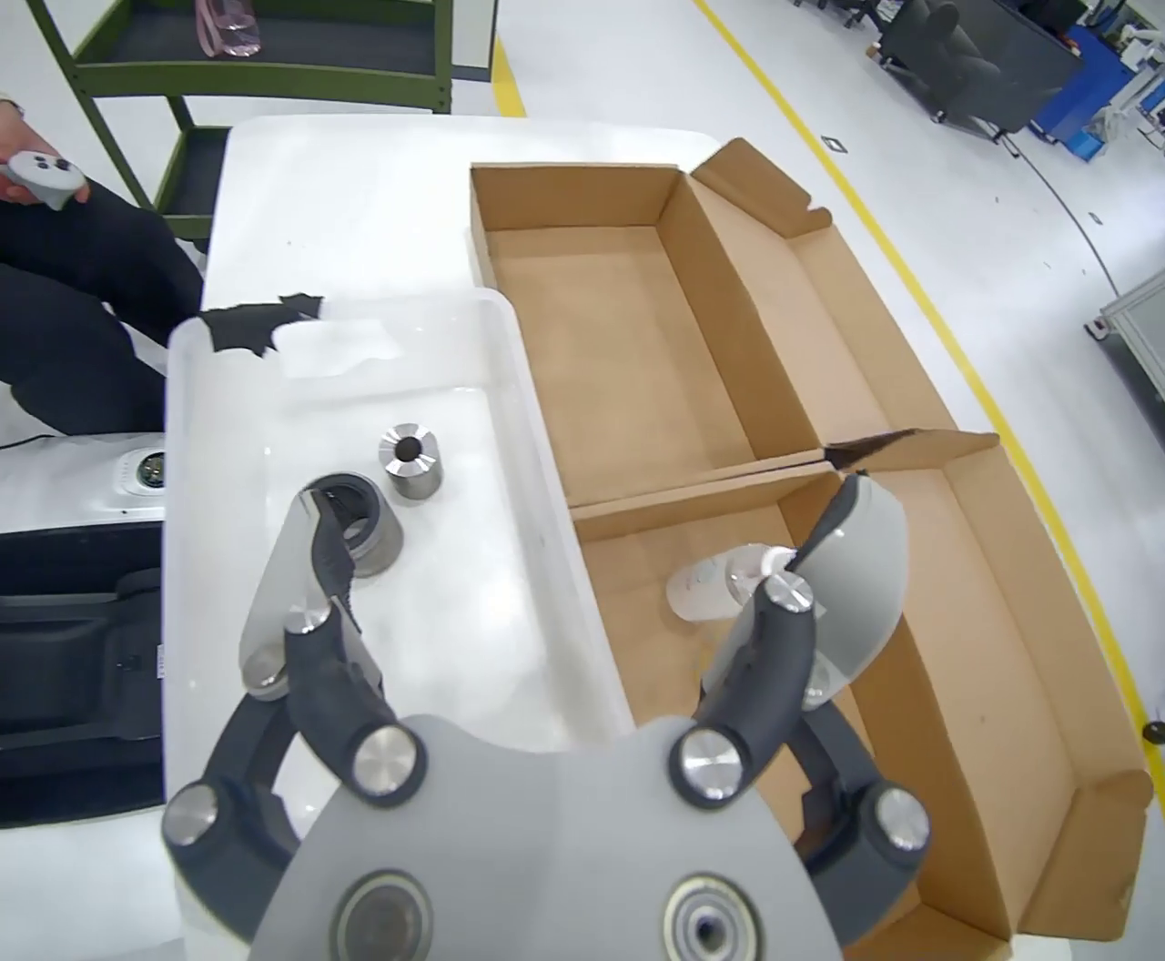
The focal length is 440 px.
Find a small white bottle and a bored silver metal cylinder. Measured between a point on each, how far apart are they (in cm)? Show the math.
Small white bottle: at (714, 582), depth: about 25.7 cm
Bored silver metal cylinder: at (411, 462), depth: about 28.0 cm
Offset across the image: about 20.1 cm
Depth offset = 28.0 - 25.7 = 2.3 cm
Distance = sqrt(offset across the image^2 + depth offset^2) = sqrt(20.1^2 + 2.3^2) = 20.2 cm
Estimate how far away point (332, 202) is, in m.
0.419
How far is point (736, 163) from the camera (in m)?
0.422
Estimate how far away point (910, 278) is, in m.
1.541
